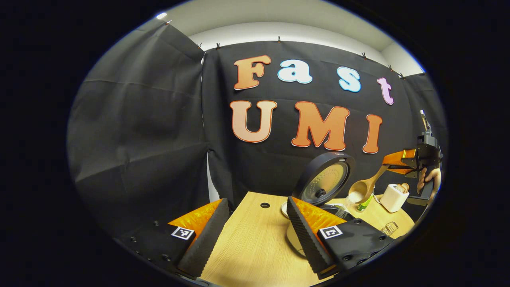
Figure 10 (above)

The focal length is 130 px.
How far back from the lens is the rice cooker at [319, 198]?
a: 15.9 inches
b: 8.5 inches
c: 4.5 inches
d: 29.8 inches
a

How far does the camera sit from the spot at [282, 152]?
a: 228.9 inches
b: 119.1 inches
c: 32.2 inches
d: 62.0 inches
c

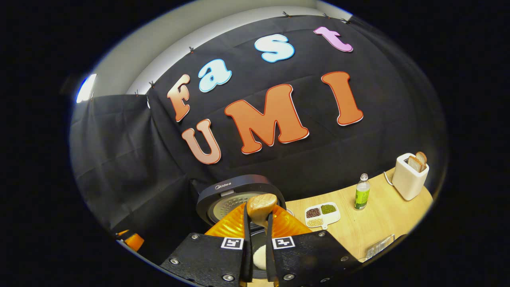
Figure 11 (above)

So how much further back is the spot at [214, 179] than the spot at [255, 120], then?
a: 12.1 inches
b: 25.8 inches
a

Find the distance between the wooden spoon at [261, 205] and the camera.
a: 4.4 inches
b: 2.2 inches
a

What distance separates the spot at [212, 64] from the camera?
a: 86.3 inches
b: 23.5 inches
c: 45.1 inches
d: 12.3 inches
b

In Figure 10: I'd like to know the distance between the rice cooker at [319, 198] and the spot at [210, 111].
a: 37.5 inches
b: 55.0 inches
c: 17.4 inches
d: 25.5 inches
a

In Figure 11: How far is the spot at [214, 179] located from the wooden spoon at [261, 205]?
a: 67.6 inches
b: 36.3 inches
b

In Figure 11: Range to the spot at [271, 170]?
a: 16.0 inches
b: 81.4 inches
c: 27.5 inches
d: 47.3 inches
c

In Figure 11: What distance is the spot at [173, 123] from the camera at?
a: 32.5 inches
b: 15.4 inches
a

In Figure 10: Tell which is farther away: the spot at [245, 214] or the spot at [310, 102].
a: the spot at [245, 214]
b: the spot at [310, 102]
b

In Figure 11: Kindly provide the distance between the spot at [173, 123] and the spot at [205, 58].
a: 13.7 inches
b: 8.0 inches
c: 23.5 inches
c

